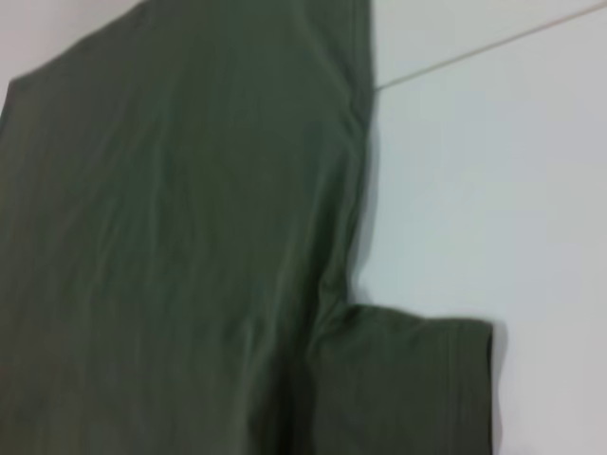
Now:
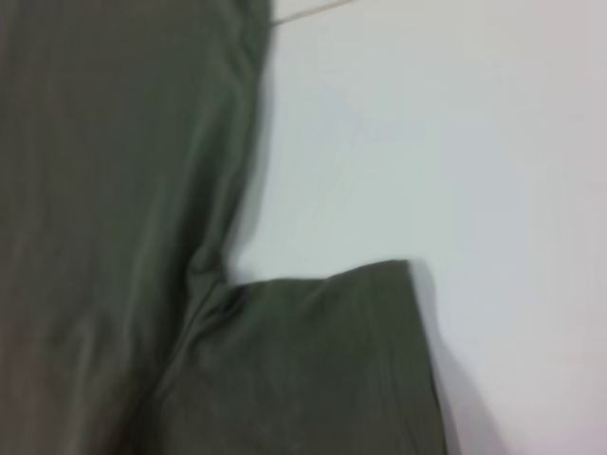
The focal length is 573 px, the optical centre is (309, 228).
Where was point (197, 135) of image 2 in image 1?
[321, 181]
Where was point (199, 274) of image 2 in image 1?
[326, 289]
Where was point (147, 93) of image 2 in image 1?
[282, 150]
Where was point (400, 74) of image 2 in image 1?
[478, 126]
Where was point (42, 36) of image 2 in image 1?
[200, 109]
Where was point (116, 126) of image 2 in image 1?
[260, 177]
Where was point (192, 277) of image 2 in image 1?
[321, 290]
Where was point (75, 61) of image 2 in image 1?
[226, 127]
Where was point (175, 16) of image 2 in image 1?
[301, 88]
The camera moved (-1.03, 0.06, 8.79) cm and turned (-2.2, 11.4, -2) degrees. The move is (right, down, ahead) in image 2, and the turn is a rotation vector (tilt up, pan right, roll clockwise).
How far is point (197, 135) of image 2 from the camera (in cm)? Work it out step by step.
In image 1: (321, 181)
Lens distortion: small
Corrected for the turn = (321, 181) rotated by (2.2, -11.4, 2) degrees = (208, 156)
Parallax in y = 156 − 135 = 21 px
Pixels from centre = 156 − 228 = -72 px
Depth = (focal length × move down − pixels from centre × move ahead) / parallax = (573 × 0.06 − (-72) × 8.79) / 21 = (34.38 − (-632.88)) / 21 = 667.26 / 21 = 31.8 cm
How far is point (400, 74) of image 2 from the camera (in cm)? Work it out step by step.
In image 1: (478, 126)
Lens distortion: small
Corrected for the turn = (478, 126) rotated by (2.2, -11.4, 2) degrees = (364, 111)
Parallax in y = 111 − 74 = 37 px
Pixels from centre = 111 − 228 = -117 px
Depth = (focal length × move down − pixels from centre × move ahead) / parallax = (573 × 0.06 − (-117) × 8.79) / 37 = (34.38 − (-1028.43)) / 37 = 1062.81 / 37 = 28.7 cm
